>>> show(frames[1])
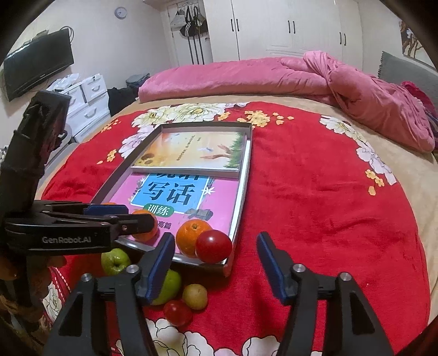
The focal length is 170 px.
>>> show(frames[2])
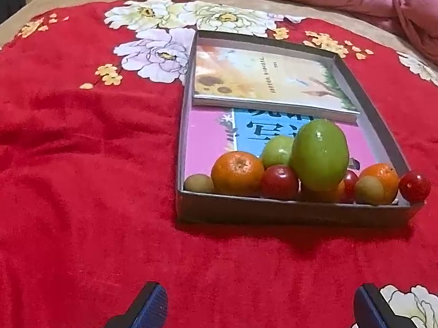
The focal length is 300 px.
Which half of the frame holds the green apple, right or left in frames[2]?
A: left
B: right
B: right

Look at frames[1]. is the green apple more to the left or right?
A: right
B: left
B: left

